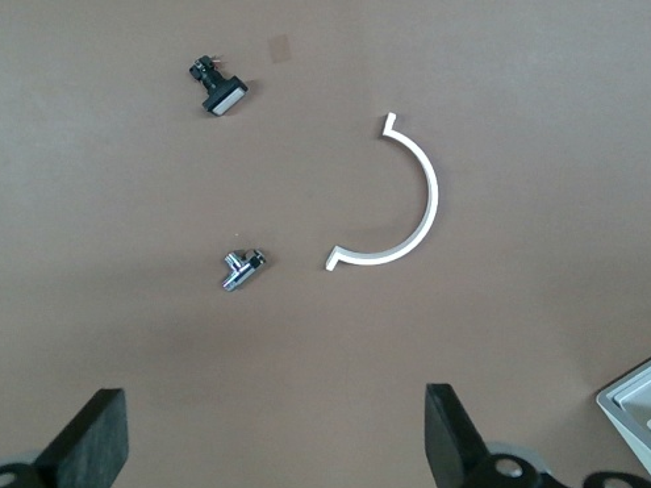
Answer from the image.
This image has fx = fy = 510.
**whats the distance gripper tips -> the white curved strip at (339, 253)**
~17.3 inches

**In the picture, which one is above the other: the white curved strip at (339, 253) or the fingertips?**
the white curved strip at (339, 253)

